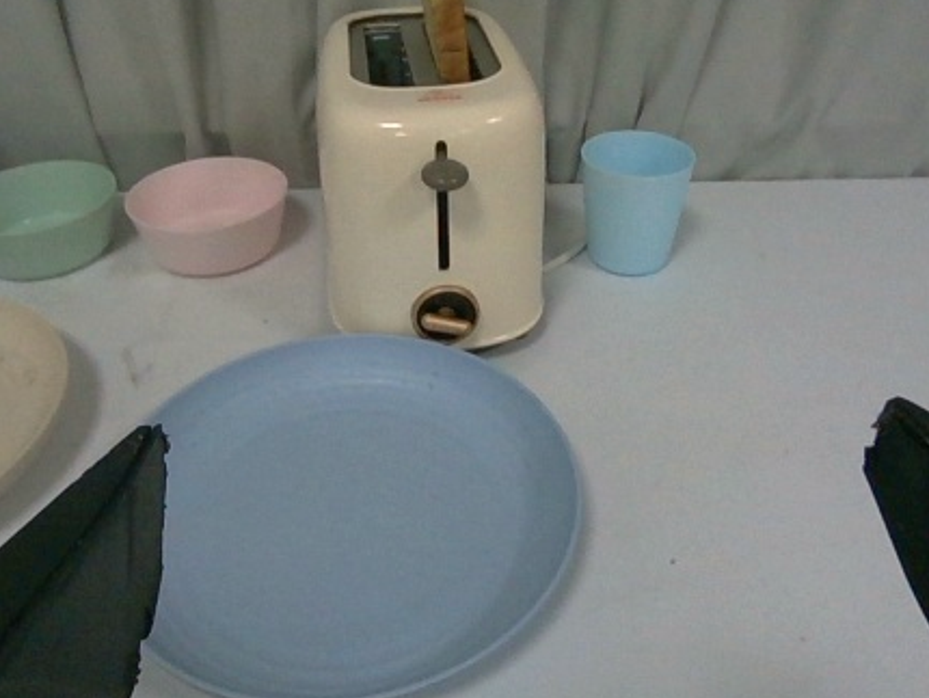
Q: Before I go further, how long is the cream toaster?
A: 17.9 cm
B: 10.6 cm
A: A: 17.9 cm
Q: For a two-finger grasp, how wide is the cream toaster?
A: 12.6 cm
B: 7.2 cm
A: A: 12.6 cm
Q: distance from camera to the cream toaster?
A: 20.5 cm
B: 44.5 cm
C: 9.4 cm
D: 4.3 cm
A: B: 44.5 cm
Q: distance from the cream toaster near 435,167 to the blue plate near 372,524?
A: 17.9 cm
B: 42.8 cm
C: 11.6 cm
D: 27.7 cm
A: A: 17.9 cm
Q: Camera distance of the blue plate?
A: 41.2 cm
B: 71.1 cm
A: A: 41.2 cm
